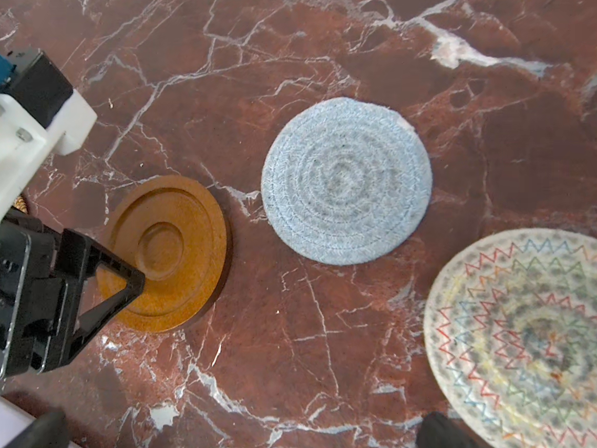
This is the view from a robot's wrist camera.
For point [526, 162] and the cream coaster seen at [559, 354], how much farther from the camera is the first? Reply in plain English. 3.3 centimetres more distance.
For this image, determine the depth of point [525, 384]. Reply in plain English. I'd estimate 19.2 centimetres.
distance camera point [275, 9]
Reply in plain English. 29.8 centimetres.
